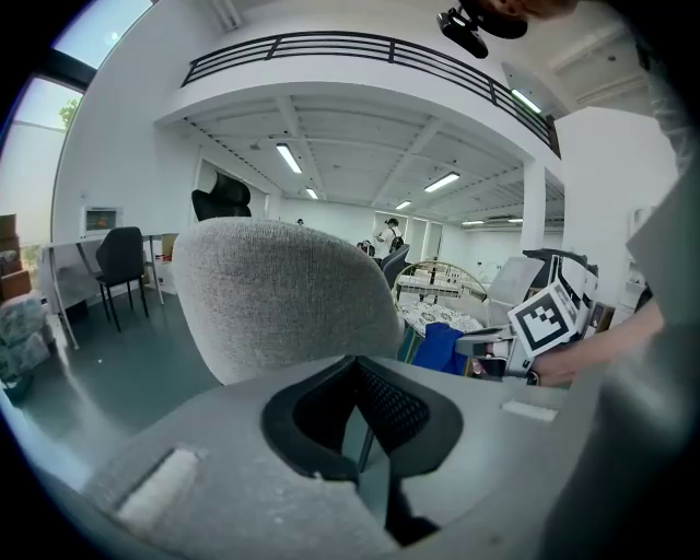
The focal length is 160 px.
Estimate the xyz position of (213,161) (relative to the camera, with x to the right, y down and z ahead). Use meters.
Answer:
(-2.815, -2.381, 2.363)

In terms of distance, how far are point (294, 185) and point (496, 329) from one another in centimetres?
575.3

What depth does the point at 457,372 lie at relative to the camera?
0.785 feet

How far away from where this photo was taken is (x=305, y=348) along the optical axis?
6.23 inches

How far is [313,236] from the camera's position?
0.12 metres

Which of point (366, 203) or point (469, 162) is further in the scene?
point (366, 203)

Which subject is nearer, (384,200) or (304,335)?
(304,335)

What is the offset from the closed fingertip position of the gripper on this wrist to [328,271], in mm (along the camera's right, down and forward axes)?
(-27, -58, 22)

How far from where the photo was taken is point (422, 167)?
2900 millimetres

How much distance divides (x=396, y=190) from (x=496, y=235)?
393.6cm

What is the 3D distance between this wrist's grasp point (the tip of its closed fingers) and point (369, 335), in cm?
7.7

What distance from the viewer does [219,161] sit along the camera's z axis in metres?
2.50

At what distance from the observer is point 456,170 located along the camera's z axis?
2.56 m

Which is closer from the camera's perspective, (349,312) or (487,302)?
(349,312)

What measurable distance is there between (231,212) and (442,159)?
3.37m

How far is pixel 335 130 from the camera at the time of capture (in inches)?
83.33

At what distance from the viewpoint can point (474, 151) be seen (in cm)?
189.7

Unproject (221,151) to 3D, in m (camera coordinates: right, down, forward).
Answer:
(-2.738, -2.659, 2.421)

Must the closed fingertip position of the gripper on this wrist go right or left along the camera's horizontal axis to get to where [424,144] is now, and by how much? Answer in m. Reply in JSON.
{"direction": "right", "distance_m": 1.084}

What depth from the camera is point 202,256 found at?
0.366 ft

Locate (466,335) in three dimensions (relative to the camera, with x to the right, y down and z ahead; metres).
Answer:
(0.196, 0.099, 0.243)

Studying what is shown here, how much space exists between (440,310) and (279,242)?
36.83 inches

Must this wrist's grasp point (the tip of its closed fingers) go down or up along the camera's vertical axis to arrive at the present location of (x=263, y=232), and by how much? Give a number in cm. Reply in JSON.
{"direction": "up", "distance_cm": 8.6}

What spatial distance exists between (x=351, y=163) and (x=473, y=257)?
5168 mm

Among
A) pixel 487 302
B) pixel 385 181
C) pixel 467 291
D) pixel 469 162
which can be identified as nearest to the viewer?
pixel 487 302

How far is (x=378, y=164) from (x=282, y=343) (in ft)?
13.03

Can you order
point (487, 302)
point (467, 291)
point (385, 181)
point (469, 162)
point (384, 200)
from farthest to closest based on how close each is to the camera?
point (384, 200)
point (385, 181)
point (469, 162)
point (467, 291)
point (487, 302)
